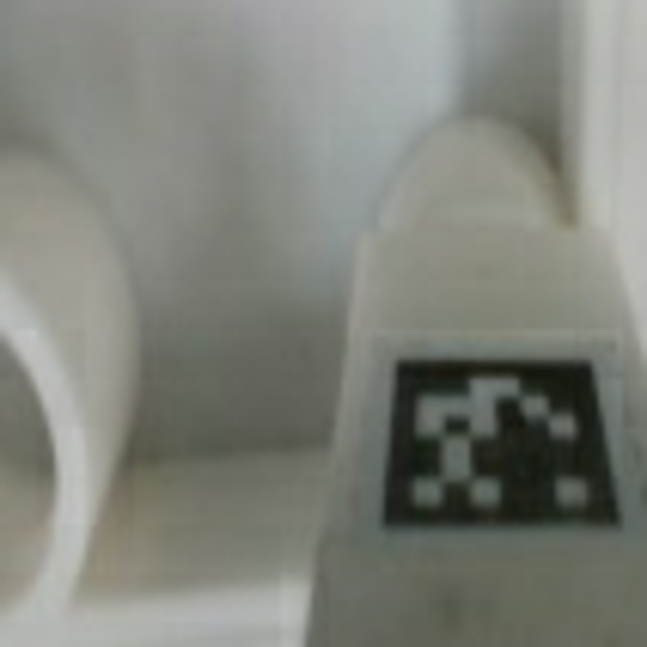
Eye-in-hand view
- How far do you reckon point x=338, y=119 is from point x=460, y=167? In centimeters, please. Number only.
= 2.1
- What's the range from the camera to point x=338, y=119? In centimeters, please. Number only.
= 15.3
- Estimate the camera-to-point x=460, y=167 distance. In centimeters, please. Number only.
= 14.2
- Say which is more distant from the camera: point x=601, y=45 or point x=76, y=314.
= point x=76, y=314
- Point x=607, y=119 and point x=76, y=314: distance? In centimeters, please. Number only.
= 7.9
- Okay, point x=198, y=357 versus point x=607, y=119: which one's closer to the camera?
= point x=607, y=119
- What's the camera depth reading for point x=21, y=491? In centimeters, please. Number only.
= 16.6
